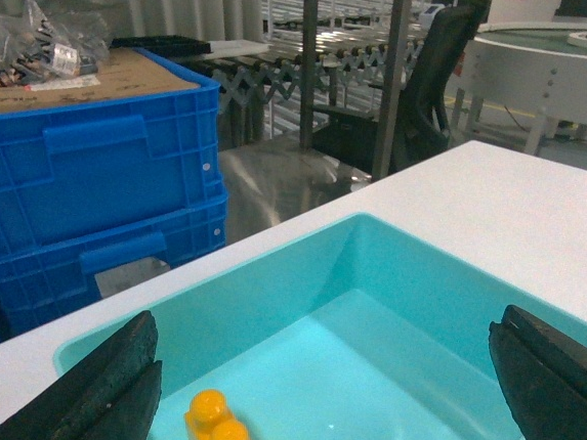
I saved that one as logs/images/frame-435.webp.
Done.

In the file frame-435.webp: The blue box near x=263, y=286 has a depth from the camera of 15.4 inches.
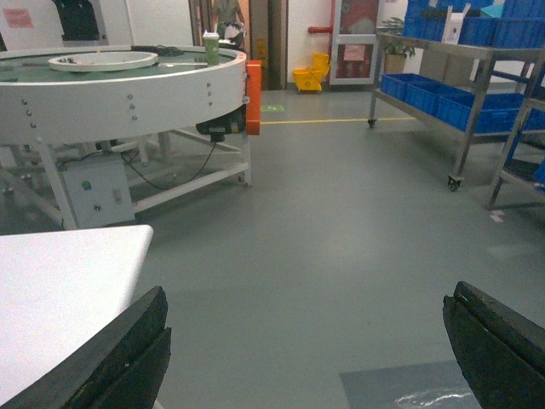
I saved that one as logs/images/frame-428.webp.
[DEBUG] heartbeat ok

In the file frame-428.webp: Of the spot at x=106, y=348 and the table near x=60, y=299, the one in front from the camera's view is the spot at x=106, y=348.
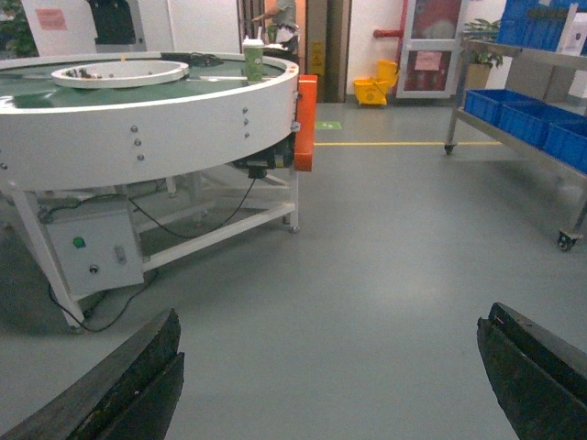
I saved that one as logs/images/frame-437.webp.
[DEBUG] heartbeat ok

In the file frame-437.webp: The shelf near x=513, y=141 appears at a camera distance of 90.3 inches.
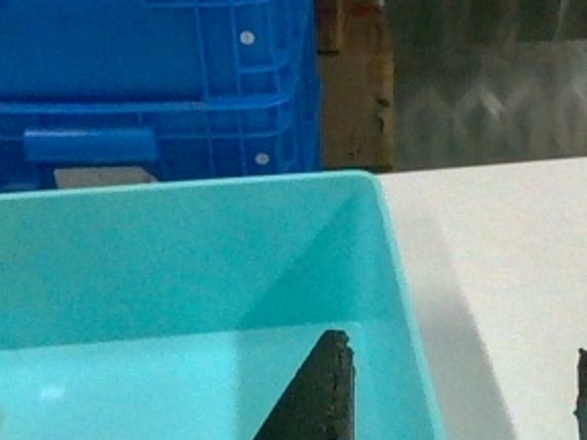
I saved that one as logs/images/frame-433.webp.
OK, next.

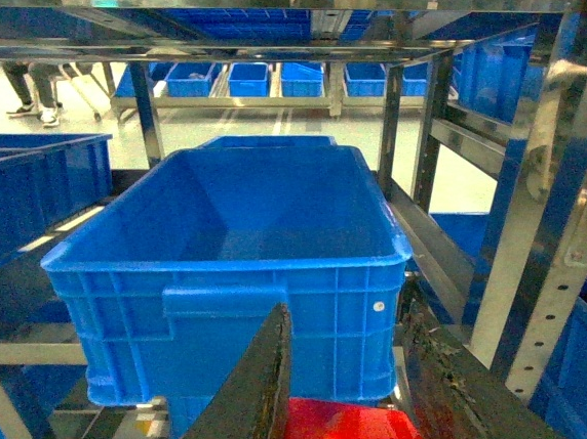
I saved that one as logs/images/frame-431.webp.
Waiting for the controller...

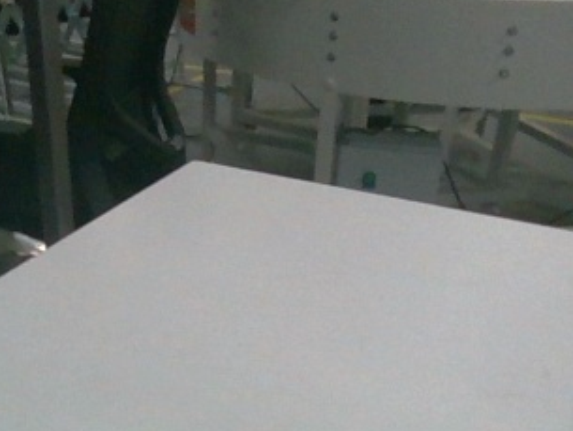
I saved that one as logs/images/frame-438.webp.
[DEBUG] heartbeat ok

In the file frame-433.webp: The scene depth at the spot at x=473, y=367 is 18.0 inches.
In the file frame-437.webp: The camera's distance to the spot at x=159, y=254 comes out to 62.1 inches.
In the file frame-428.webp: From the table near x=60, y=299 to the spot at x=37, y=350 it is 3.2 inches.
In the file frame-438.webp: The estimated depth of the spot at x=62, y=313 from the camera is 24.2 inches.
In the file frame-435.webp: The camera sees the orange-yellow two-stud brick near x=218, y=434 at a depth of 10.7 inches.
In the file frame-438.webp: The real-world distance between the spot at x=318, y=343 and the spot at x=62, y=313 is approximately 8.4 inches.
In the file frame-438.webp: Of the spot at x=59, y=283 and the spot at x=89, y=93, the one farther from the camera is the spot at x=89, y=93.
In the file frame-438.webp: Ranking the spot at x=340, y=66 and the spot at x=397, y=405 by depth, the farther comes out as the spot at x=340, y=66.
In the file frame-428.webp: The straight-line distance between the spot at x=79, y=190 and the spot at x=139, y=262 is 49.1 inches.
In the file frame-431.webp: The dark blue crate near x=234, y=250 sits 28.6 inches from the camera.
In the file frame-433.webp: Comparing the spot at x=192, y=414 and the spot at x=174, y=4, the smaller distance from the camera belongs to the spot at x=192, y=414.
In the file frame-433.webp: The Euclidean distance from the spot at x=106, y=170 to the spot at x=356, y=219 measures 12.3 inches.
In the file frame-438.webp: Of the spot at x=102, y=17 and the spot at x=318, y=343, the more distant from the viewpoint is the spot at x=102, y=17.
